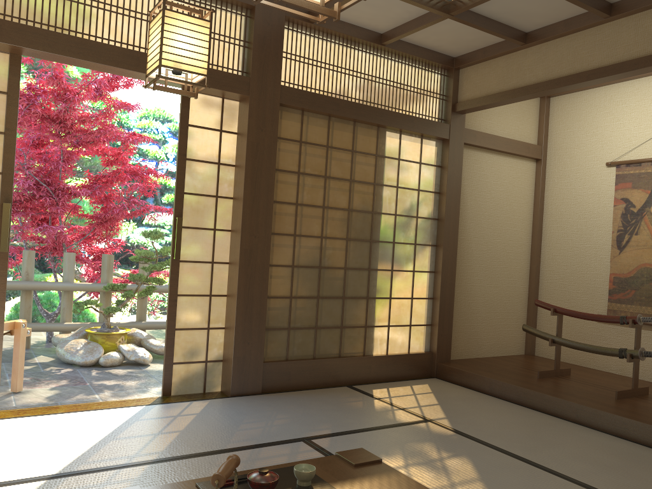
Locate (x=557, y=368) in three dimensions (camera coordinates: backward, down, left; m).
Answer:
(-4.98, 1.09, -2.04)

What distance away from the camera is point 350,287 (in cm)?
483

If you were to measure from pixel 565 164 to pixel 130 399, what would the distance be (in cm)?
470

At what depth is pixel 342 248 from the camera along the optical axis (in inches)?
188

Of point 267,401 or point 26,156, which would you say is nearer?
point 267,401

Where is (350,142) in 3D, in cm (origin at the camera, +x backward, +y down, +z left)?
(-479, -86, -21)

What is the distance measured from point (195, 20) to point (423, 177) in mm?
3155

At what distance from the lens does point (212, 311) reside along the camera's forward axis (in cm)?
428

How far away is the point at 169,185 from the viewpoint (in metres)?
10.2

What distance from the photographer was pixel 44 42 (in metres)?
3.44

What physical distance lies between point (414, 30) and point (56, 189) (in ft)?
14.1

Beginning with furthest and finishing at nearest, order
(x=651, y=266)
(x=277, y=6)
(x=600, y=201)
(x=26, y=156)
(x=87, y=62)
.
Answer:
1. (x=26, y=156)
2. (x=600, y=201)
3. (x=651, y=266)
4. (x=87, y=62)
5. (x=277, y=6)

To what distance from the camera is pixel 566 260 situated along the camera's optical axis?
5781 mm

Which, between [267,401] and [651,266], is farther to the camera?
[651,266]

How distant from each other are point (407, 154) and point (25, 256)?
405 cm

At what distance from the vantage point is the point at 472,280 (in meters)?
5.59

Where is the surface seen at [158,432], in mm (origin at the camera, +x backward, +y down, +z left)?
(-3287, 1095, 977)

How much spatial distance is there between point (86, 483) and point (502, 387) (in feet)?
10.7

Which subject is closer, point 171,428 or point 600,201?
point 171,428

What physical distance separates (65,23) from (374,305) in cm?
316

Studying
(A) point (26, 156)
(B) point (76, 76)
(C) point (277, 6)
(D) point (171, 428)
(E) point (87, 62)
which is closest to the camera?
(C) point (277, 6)

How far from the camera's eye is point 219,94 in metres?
4.19

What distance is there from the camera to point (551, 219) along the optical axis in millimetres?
5957
